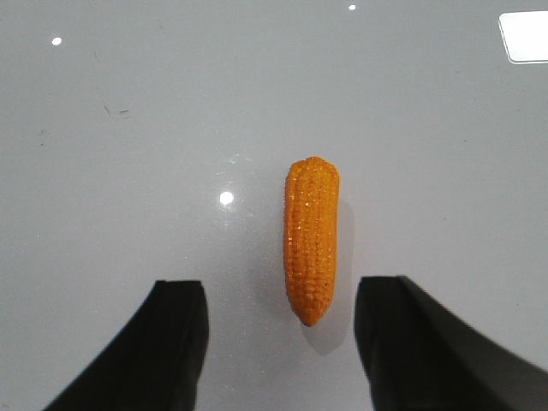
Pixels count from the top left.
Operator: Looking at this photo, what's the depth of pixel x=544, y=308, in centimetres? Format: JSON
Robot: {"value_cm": 31.3}
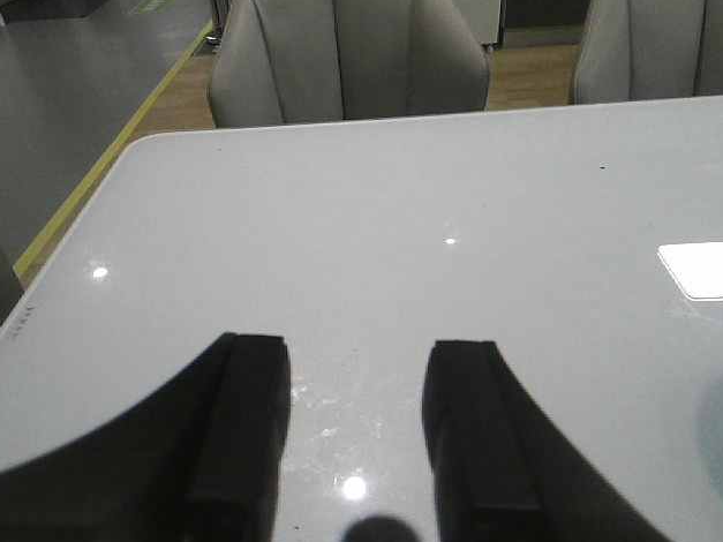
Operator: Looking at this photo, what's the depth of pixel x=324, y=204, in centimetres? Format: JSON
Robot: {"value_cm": 65.7}
